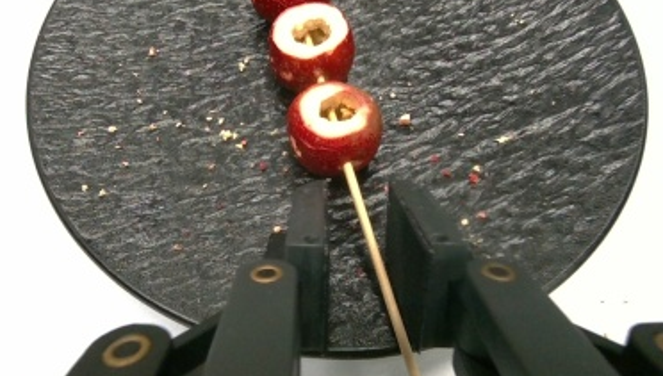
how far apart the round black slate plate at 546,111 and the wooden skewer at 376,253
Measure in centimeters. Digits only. 8.8
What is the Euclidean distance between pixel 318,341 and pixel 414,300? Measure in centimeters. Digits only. 2.1
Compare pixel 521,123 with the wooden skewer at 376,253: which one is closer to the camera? wooden skewer at 376,253
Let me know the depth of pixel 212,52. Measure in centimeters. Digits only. 14.4
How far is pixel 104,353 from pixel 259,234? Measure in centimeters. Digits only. 6.1
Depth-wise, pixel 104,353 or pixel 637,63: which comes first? pixel 104,353
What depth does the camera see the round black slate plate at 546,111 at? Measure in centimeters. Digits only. 13.3
